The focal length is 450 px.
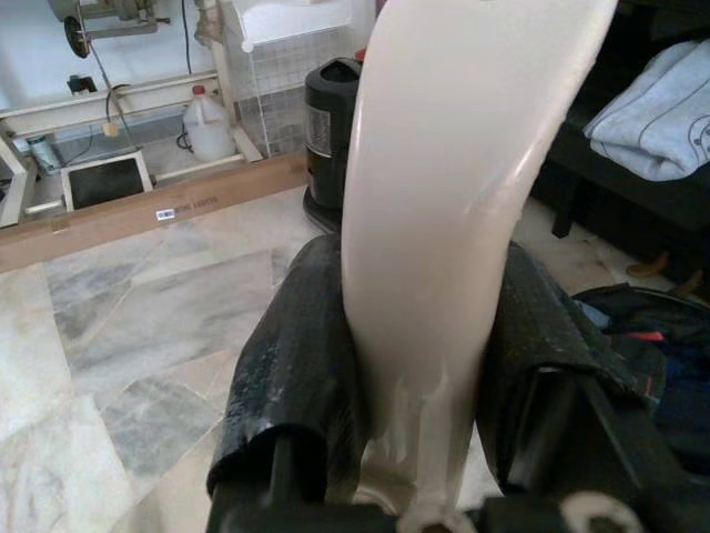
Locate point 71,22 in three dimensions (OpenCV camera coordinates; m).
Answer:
(-0.682, -0.565, 1.079)

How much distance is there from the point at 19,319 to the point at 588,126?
1268 millimetres

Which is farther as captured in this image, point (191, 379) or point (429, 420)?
point (191, 379)

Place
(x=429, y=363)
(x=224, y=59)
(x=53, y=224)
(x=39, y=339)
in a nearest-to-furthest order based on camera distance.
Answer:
(x=429, y=363), (x=39, y=339), (x=53, y=224), (x=224, y=59)

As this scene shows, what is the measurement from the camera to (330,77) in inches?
42.78

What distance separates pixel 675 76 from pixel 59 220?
1.397 meters

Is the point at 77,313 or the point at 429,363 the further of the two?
the point at 77,313

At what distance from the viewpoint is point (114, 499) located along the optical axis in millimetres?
764

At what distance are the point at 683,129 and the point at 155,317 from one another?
105.5 cm

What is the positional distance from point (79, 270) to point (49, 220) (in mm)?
167

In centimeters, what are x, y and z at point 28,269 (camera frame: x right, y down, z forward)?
(-89.1, 2.7, 121.8)

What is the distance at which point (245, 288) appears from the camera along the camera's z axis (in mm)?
1111

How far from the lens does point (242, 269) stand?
1165mm

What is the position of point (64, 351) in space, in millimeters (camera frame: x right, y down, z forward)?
(-649, 205, 998)

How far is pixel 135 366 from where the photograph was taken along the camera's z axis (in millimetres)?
956

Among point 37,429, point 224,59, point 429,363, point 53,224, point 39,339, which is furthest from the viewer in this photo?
point 224,59

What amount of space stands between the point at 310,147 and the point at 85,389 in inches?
29.17

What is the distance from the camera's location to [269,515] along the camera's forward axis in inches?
2.74

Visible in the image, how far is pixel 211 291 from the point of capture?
3.639 ft

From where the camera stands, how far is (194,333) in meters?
1.012

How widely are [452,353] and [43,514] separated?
967mm

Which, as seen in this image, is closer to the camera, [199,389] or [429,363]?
[429,363]

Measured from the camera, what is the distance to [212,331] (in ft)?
3.327
